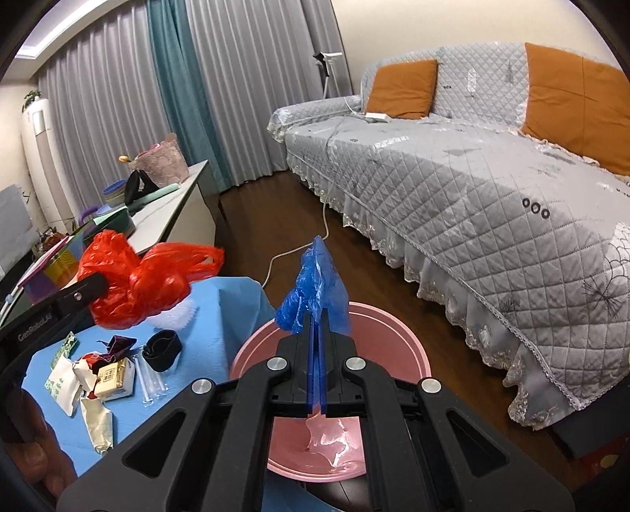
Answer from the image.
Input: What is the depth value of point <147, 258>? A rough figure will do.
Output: 16 centimetres
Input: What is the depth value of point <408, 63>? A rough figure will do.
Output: 96 centimetres
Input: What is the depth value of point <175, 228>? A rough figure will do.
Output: 47 centimetres
